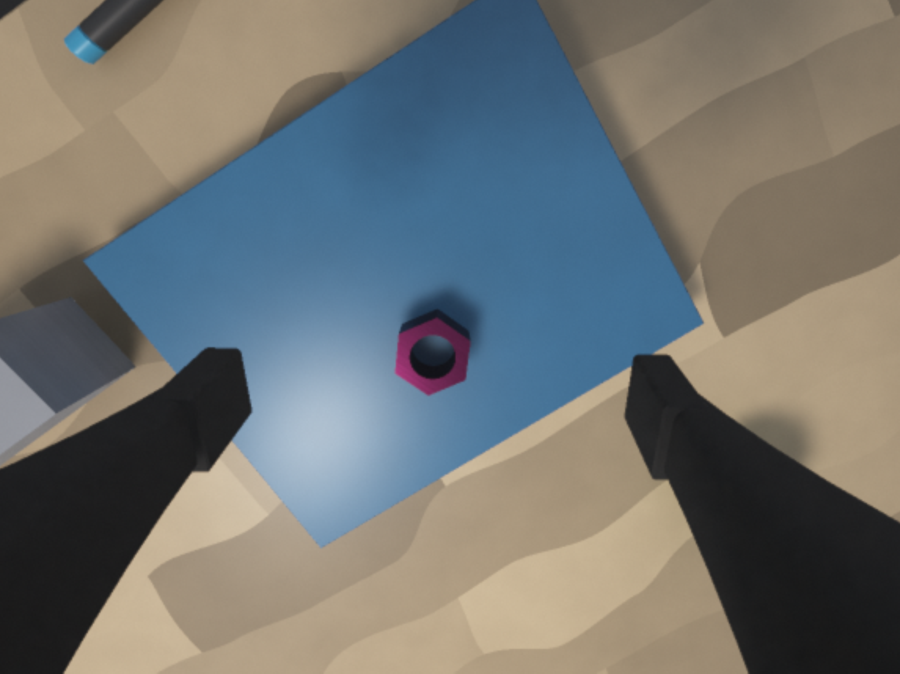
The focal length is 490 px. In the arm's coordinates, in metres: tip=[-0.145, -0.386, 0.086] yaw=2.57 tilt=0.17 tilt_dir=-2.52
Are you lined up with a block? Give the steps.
Block: pixel (33, 377)
Going straight down, the gripper lands at: (440, 299)
Gap right in the image ≈ -0.166 m
Gap up in the image ≈ -0.027 m
Image right, in the arm's axes = (cos(yaw), sin(yaw)) = (cos(2.57), sin(2.57)) = (-0.841, 0.541)
Image up, in the arm's axes = (-sin(yaw), cos(yaw)) = (-0.541, -0.841)
Move = gap right * image right + gap up * image up = -0.166 * (-0.841, 0.541) + (-0.027) * (-0.541, -0.841) = (0.154, -0.067) m
New position = tip + move = (-0.145, -0.386) + (0.154, -0.067) = (0.009, -0.453) m
Length of the move = sqrt(0.154^2 + (-0.067)^2) = 0.168 m
Lined up (within 0.02 m)? 0.168 >= 0.02, so no
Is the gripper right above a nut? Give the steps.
Nut: pixel (428, 373)
Going straight down, the gripper lands at: (440, 299)
Gap right in the image ≈ -0.005 m
Gap up in the image ≈ -0.033 m
Image right, in the arm's axes = (cos(yaw), sin(yaw)) = (cos(2.57), sin(2.57)) = (-0.841, 0.541)
Image up, in the arm's axes = (-sin(yaw), cos(yaw)) = (-0.541, -0.841)
Move = gap right * image right + gap up * image up = -0.005 * (-0.841, 0.541) + (-0.033) * (-0.541, -0.841) = (0.022, 0.025) m
New position = tip + move = (-0.145, -0.386) + (0.022, 0.025) = (-0.123, -0.361) m
Length of the move = sqrt(0.022^2 + 0.025^2) = 0.033 m
Lined up (within 0.02 m)? 0.033 >= 0.02, so no
